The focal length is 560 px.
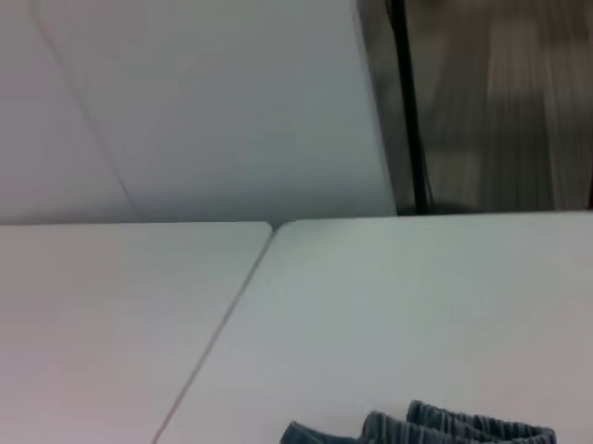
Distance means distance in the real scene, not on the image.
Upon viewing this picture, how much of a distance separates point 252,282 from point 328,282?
3.65 inches

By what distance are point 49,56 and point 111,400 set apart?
1.434ft

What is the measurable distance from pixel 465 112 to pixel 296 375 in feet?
5.704

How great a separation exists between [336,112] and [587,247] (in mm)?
302

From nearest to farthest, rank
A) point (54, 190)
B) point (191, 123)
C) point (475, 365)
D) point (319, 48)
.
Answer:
point (475, 365), point (319, 48), point (191, 123), point (54, 190)

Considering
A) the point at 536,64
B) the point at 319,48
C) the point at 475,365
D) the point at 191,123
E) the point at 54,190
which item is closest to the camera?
the point at 475,365

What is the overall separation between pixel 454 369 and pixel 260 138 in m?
0.369

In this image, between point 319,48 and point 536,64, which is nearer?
point 319,48

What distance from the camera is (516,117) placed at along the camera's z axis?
1.938 metres

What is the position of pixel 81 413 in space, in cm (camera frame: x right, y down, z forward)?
(-19.9, 18.1, 54.2)

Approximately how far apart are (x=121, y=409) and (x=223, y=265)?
219 millimetres

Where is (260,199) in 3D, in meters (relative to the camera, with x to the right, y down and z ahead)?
(-0.040, -0.034, 0.767)

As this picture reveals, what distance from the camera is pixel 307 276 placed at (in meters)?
0.643

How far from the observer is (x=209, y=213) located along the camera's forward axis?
31.84 inches

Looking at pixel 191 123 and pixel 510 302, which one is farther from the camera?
pixel 191 123

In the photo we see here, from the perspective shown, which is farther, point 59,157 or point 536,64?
point 536,64

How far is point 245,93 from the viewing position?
2.222ft

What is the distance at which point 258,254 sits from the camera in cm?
70.2

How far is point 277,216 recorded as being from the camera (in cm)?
77.5

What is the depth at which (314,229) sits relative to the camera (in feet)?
2.360

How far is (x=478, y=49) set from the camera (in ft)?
8.138

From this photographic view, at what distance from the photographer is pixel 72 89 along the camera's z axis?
74.1 centimetres

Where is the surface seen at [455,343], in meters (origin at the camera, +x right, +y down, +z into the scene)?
(0.147, 0.107, 0.507)
